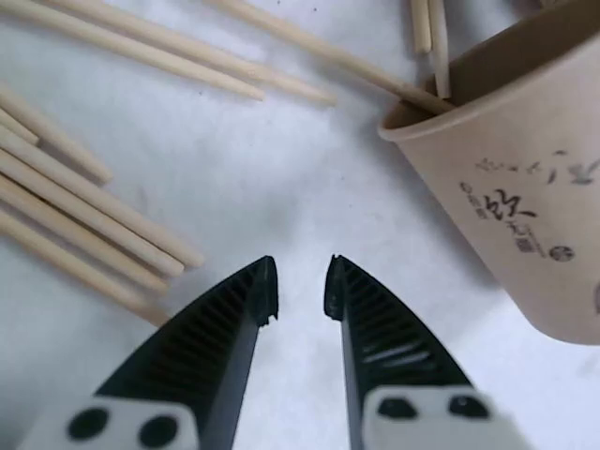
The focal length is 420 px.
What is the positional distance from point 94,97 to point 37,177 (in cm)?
3.2

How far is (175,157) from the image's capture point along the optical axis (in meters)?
0.15

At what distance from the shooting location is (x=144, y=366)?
8.4 cm

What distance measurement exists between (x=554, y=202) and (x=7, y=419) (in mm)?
174

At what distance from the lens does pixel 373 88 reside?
0.17 m

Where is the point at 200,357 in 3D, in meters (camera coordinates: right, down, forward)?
(-0.022, 0.027, 0.087)

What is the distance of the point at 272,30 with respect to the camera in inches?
6.09

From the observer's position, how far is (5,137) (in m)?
0.13

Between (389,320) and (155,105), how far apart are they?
0.11m

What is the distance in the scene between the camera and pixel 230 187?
0.15m

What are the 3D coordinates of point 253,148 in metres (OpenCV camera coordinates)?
(-0.020, -0.028, 0.155)

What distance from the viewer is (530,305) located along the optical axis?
0.459 ft

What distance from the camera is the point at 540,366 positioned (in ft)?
0.61

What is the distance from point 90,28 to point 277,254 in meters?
0.10

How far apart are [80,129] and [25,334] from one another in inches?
2.68

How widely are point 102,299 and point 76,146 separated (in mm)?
50

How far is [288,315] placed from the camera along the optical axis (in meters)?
0.16

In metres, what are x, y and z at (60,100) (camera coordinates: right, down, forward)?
(-0.081, -0.041, 0.138)
